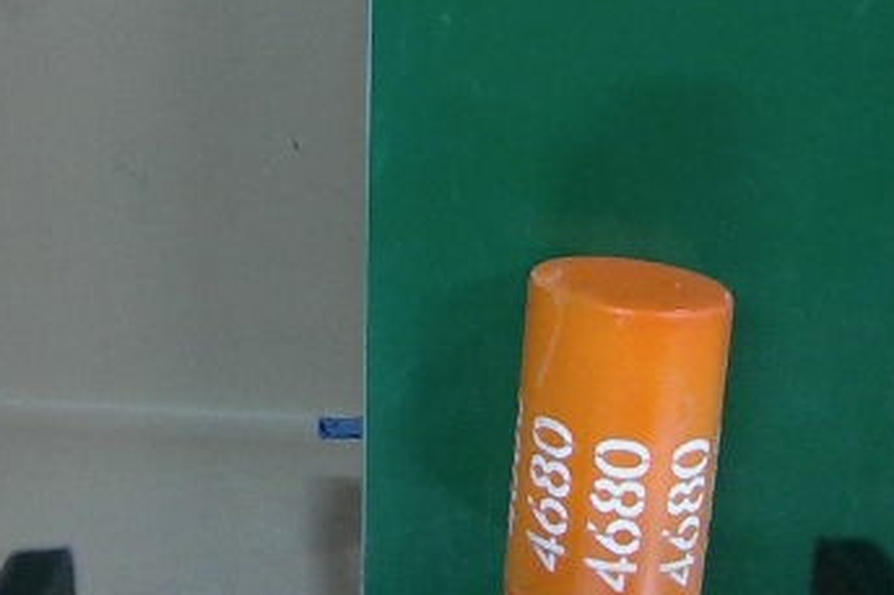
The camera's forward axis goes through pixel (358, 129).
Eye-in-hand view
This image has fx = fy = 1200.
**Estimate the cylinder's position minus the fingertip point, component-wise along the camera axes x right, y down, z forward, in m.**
(0.047, -0.016, 0.098)

